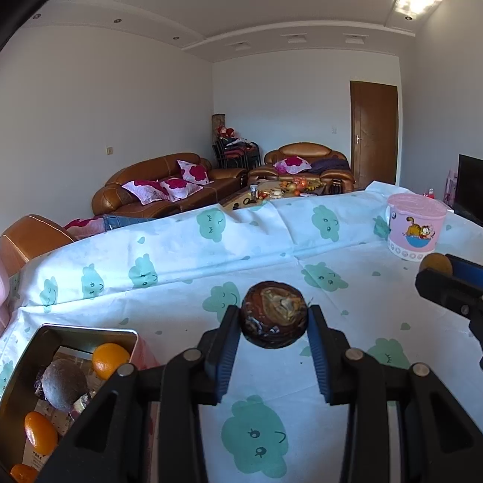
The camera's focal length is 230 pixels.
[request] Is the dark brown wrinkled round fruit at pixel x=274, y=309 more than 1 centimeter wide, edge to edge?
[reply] Yes
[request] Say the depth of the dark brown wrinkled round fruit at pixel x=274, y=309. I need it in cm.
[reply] 10.8 centimeters
